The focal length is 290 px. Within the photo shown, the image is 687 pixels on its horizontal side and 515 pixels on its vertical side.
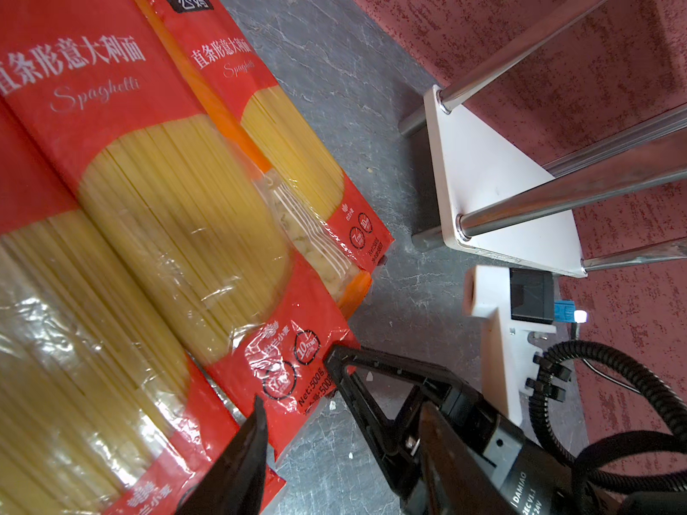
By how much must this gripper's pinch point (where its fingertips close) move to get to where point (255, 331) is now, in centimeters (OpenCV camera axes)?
(-5.0, -1.1, 7.3)

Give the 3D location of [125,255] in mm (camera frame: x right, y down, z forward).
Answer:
(-106, -1, 140)

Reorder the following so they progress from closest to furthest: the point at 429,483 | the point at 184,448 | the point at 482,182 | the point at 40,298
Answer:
the point at 429,483 < the point at 40,298 < the point at 184,448 < the point at 482,182

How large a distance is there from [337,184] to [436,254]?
19.0 cm

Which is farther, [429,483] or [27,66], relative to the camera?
[27,66]

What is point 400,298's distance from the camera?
336 mm

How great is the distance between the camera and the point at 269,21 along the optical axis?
0.306 m

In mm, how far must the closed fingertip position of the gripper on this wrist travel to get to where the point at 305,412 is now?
105

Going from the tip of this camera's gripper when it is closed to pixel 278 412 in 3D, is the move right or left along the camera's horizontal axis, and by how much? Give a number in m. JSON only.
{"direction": "left", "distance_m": 0.038}

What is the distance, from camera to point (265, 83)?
0.252 meters

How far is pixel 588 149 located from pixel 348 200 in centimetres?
77.3

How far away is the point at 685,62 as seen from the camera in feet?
1.679

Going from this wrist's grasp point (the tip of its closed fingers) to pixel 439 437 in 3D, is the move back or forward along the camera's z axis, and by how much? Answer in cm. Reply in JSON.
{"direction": "back", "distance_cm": 1.7}

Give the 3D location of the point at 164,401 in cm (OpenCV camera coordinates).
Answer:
(-8.9, 6.7, 14.5)

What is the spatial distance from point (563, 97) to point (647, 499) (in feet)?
2.255

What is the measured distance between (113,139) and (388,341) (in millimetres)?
270

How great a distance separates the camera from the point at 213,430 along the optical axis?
15.9cm

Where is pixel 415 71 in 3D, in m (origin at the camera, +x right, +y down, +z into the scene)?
(0.120, -0.289, 0.480)

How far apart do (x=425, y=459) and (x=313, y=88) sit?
1.112ft

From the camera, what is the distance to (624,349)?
0.618 meters

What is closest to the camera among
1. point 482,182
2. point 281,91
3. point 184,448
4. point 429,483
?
point 429,483

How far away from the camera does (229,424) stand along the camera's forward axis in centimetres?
16.7

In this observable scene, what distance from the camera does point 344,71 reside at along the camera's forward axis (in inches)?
14.34

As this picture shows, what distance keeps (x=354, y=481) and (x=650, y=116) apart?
89.3cm

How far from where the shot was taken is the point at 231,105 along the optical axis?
0.726 feet

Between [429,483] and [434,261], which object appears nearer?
[429,483]

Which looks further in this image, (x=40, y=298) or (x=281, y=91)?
(x=281, y=91)
